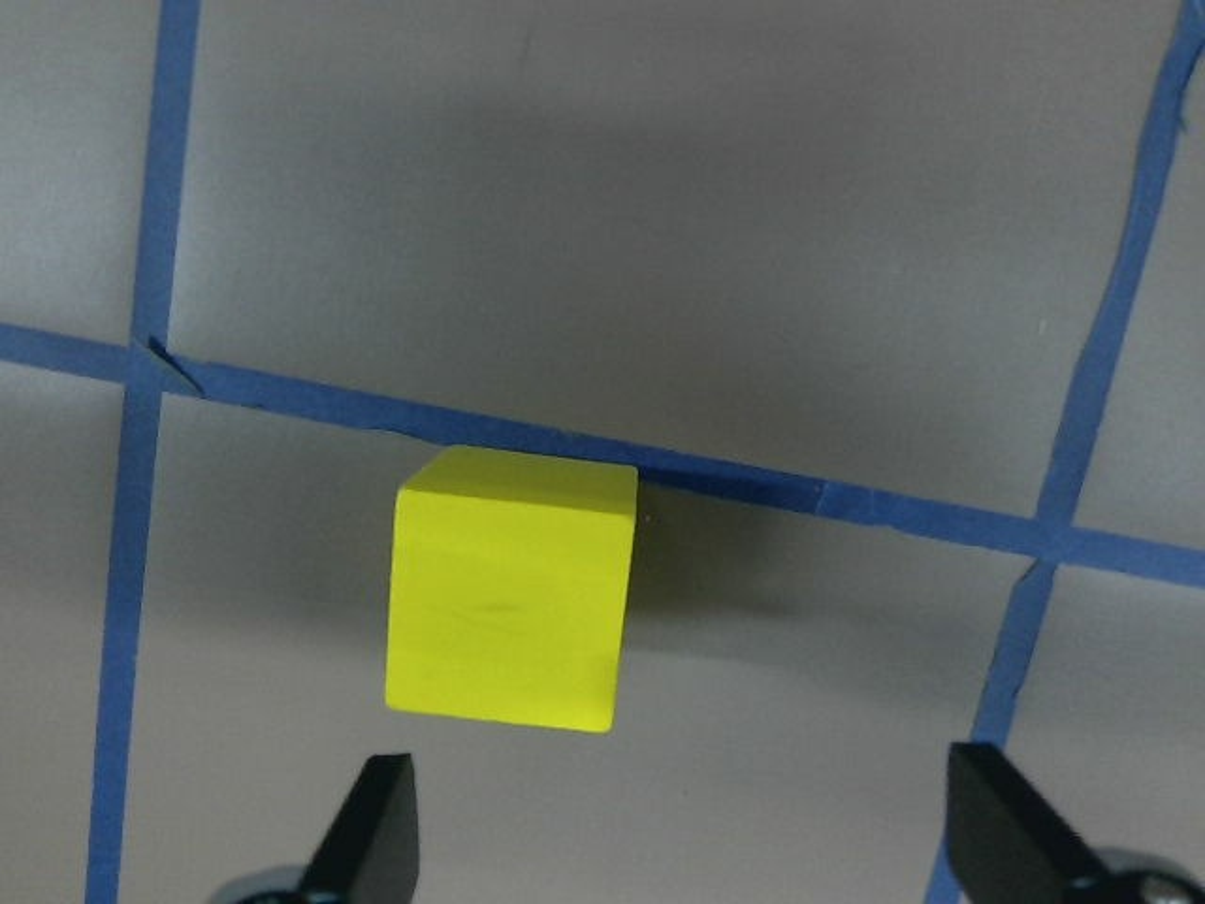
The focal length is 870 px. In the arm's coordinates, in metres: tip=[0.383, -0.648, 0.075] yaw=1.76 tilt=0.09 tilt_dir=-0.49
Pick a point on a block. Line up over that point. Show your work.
Block: at (511, 611)
Spot straight below the gripper: (670, 622)
Gap right in the picture ≈ -0.034 m
Gap up in the picture ≈ 0.020 m
Picture right, in the arm's axes = (cos(yaw), sin(yaw)) = (cos(1.76), sin(1.76)) = (-0.188, 0.982)
Picture up, in the arm's axes = (-sin(yaw), cos(yaw)) = (-0.982, -0.188)
Move = gap right * picture right + gap up * picture up = -0.034 * (-0.188, 0.982) + 0.020 * (-0.982, -0.188) = (-0.013, -0.037) m
New position = tip + move = (0.383, -0.648) + (-0.013, -0.037) = (0.370, -0.685) m
Length of the move = sqrt((-0.013)^2 + (-0.037)^2) = 0.039 m
Lined up before moving (within 0.02 m)? 0.039 >= 0.02, so no
